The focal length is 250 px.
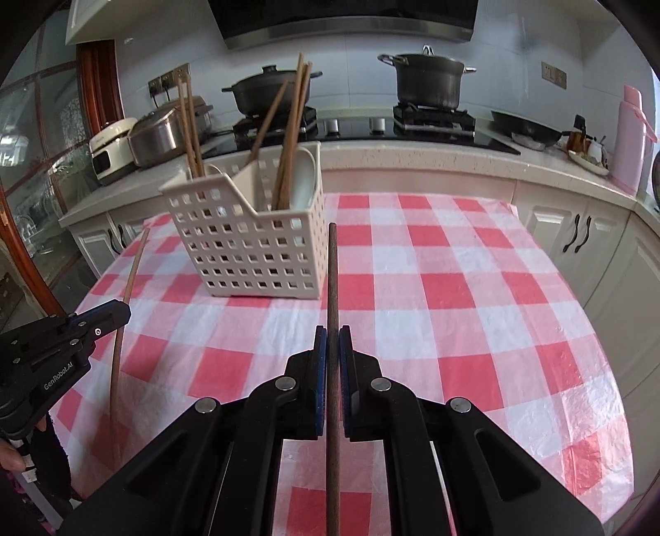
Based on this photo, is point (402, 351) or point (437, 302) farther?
point (437, 302)

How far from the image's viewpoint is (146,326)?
0.258m

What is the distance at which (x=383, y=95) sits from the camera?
80.8 centimetres

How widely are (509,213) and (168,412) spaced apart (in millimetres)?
604

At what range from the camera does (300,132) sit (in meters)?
0.600

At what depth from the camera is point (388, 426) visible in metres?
0.061

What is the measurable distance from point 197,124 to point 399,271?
2.891ft

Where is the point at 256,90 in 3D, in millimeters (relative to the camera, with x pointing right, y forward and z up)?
(-198, 528, 483)

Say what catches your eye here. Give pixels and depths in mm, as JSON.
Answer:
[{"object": "kitchen counter", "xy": [454, 161], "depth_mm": 409}, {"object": "red-and-white checked cloth", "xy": [454, 289], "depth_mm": 268}, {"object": "dark brown chopstick", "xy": [332, 268], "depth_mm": 161}]

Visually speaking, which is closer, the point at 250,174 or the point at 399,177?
the point at 250,174

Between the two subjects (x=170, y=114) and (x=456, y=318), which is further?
(x=170, y=114)

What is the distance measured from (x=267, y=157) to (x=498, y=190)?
472 millimetres

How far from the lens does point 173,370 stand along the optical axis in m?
0.211

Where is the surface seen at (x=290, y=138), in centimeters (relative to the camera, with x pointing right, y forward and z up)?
(-4.0, 22.4, 13.2)

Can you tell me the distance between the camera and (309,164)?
24.0 cm

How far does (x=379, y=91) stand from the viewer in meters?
0.799

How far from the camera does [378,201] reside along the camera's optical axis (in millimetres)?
454
